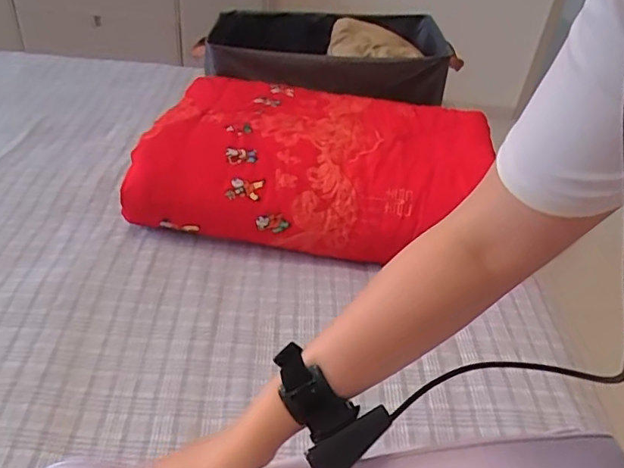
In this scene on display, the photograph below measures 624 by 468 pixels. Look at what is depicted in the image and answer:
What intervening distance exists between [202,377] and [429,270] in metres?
0.36

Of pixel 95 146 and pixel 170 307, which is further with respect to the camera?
pixel 95 146

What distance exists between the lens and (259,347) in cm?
66.6

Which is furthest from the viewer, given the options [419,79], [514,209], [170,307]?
[419,79]

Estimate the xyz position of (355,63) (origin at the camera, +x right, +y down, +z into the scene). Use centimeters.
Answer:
(8.4, -33.1, 103.4)

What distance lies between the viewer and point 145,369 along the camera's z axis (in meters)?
0.63

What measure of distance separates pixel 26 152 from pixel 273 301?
59.1 cm

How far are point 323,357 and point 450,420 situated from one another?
27.8cm

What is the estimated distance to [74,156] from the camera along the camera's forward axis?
0.99 metres

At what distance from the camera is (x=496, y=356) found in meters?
0.67

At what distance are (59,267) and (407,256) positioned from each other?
1.779 feet

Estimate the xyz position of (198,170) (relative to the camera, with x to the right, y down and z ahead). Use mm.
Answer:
(-163, -91, 767)

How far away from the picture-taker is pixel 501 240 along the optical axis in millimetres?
355

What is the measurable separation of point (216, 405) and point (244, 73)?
2.230 feet

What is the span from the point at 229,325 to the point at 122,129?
61.4cm

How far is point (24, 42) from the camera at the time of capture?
225.5 cm

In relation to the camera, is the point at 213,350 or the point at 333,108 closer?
the point at 213,350

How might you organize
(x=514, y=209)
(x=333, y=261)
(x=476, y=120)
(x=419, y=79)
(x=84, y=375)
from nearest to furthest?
(x=514, y=209), (x=84, y=375), (x=333, y=261), (x=476, y=120), (x=419, y=79)

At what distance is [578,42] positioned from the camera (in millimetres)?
275

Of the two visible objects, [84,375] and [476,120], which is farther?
[476,120]

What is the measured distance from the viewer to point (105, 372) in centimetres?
62.4

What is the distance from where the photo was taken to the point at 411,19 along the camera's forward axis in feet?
4.33

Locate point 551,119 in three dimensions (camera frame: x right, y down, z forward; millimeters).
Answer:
(139, -66, 307)
